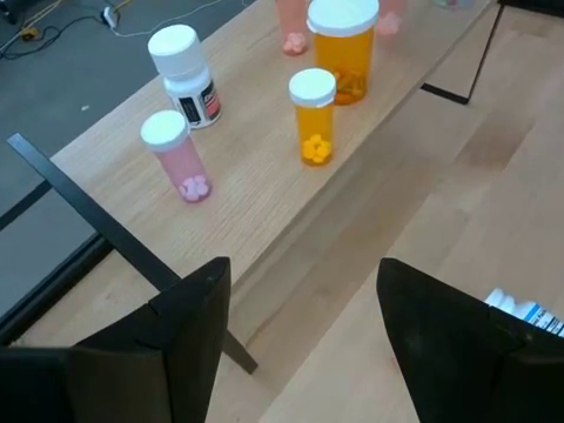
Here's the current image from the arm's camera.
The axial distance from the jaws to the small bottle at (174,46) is 17.2 centimetres.
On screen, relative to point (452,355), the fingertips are higher.
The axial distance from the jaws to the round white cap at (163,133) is 12.6 centimetres.
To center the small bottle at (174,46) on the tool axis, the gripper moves 7.1 centimetres left and 7.4 centimetres up.
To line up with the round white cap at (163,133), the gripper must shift left.
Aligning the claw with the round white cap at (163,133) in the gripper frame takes 7.1 centimetres left and 2.5 centimetres up.
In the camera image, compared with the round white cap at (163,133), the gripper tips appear lower.
